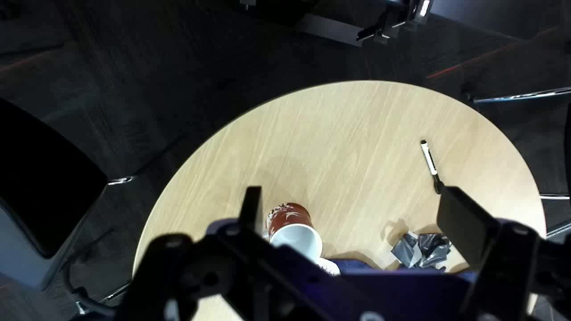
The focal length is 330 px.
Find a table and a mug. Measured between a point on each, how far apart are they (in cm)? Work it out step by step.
Table: at (339, 142), depth ≈ 62.0 cm
Mug: at (292, 228), depth ≈ 60.3 cm
Gap in the image plane ≈ 18.2 cm
Depth gap = 62.0 - 60.3 = 1.7 cm
Straight-line distance = √(gap in the image plane² + depth gap²) = √(18.2² + 1.7²) = 18.3 cm
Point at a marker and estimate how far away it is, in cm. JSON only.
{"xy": [429, 161], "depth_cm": 64.1}
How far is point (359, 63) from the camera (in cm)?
132.9
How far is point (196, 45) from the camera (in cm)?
124.0
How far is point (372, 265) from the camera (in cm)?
69.9
